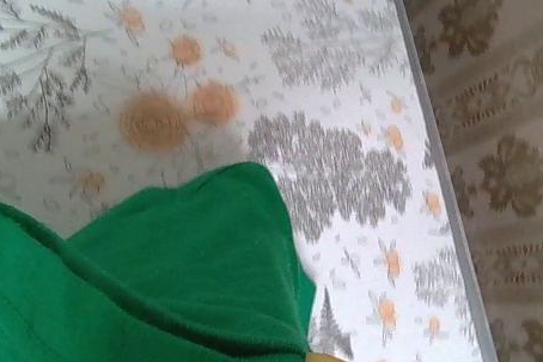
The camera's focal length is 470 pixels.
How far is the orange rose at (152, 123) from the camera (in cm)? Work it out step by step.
Actual span ≈ 3.8 cm
Opposite edges: (130, 102), (176, 147)
Span in pixels = √((176 − 130)² + (147 − 102)²) = 64 px
Depth = focal length × actual span ÷ span in pixels = 470 × 3.8 ÷ 64 = 27.9 cm
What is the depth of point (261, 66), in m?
0.325
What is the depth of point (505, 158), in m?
0.383
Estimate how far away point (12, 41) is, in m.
0.260
